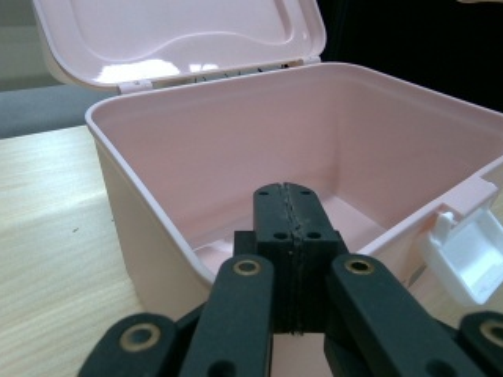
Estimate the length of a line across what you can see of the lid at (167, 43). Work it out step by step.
True size ≈ 20.6 cm
Edge pixels: (47, 43), (323, 43)
Apparent size = 323 - 47 = 276 px
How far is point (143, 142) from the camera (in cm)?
21.2
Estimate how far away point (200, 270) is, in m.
0.08
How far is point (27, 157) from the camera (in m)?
0.37
